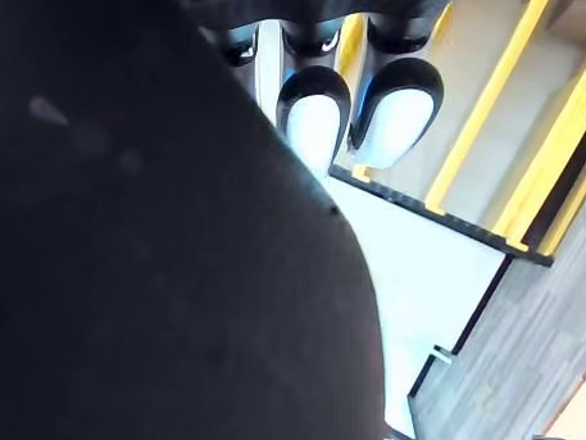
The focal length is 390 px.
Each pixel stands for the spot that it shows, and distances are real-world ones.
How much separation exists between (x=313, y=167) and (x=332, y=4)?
0.171ft

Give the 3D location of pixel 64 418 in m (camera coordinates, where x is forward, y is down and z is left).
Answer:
(0.030, 0.017, 0.019)

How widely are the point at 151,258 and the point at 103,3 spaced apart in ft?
0.095

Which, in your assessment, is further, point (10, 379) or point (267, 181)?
point (267, 181)

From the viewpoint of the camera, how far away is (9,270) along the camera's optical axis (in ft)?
0.129

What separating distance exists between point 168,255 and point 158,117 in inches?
0.61

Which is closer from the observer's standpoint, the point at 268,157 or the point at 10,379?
the point at 10,379

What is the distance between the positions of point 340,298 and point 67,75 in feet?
0.140

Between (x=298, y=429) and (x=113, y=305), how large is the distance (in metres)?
0.024

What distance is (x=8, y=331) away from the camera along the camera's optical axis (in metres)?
0.030

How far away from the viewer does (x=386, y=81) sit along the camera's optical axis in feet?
0.325

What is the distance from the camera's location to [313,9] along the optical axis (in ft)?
0.219

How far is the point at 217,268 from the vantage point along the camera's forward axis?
4.2 cm

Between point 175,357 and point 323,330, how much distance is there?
0.070 ft

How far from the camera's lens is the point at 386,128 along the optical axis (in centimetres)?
11.0

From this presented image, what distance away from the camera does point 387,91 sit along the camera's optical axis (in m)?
0.100

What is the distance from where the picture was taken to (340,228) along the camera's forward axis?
6.1cm

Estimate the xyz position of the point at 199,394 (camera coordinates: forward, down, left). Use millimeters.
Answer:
(36, 17, 9)

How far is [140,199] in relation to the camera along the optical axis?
4.0 cm

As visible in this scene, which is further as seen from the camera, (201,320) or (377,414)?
(377,414)

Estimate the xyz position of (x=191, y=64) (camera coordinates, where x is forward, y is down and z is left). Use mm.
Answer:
(47, -19, 13)
